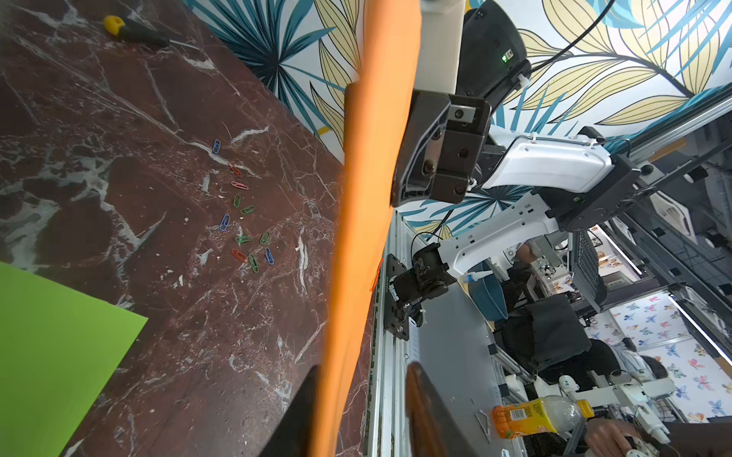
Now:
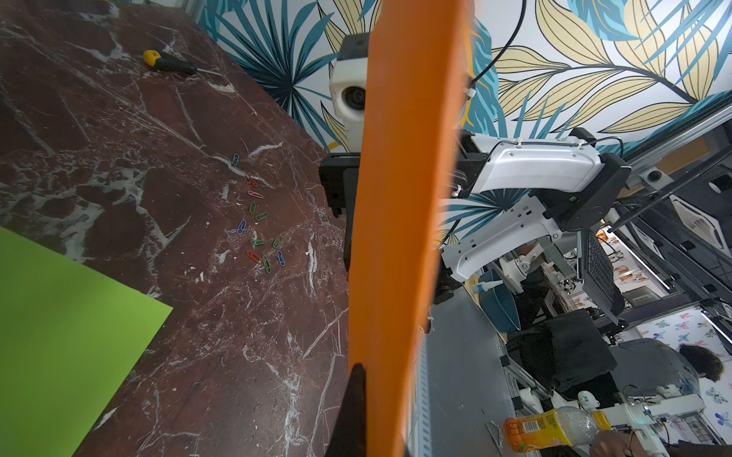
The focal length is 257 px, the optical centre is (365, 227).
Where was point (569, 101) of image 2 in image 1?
[569, 91]
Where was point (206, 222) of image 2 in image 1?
[185, 219]
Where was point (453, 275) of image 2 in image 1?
[449, 271]
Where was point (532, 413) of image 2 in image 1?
[518, 399]
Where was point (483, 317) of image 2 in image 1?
[472, 306]
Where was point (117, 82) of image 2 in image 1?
[72, 53]
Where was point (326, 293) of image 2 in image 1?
[318, 291]
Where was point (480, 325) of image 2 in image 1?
[469, 315]
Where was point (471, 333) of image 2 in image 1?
[461, 324]
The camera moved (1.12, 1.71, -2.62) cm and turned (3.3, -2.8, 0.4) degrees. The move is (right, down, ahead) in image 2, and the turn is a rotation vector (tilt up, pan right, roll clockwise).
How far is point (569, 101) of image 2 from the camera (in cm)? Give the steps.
In image 1: (569, 91)
Lens distortion: small, but non-square pixels can throw off triangulation
Depth ≈ 62.0 cm
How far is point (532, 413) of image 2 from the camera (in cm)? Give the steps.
In image 1: (518, 399)
Lens distortion: small, but non-square pixels can throw off triangulation
Depth ≈ 75.8 cm
